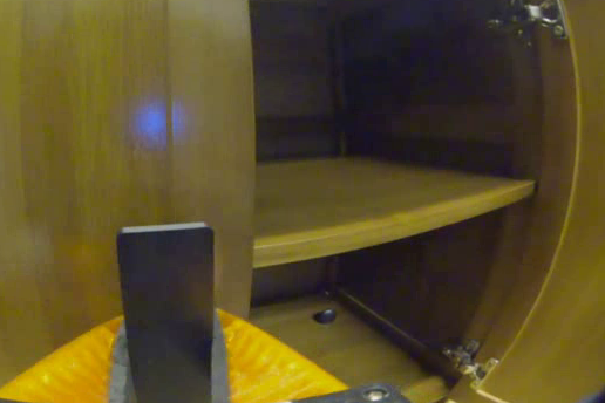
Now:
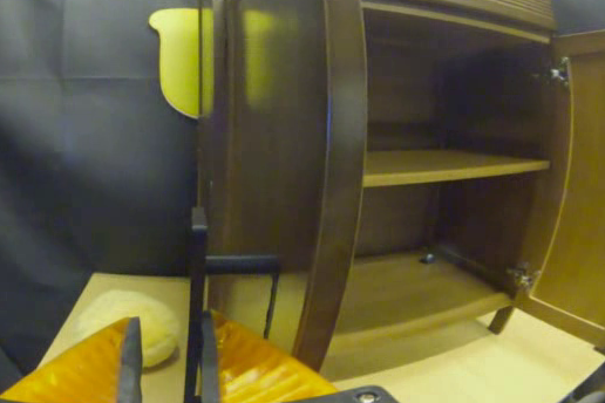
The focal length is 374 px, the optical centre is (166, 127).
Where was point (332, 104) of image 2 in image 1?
moved
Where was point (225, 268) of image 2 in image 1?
moved
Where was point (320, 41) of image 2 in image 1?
moved
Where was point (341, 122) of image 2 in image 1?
moved
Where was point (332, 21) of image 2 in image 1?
moved
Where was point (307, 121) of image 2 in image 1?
moved
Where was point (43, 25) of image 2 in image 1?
out of view
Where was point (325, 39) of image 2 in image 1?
moved
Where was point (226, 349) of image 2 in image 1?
on the gripper
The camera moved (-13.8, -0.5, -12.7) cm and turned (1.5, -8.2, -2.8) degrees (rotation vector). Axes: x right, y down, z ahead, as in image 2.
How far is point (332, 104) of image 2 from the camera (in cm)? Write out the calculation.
Match in image 1: it moved, so can't triangulate
Depth by eye ≈ 9.9 cm
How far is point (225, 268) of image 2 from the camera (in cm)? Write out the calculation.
Match in image 1: it moved, so can't triangulate
Depth by eye ≈ 12.5 cm
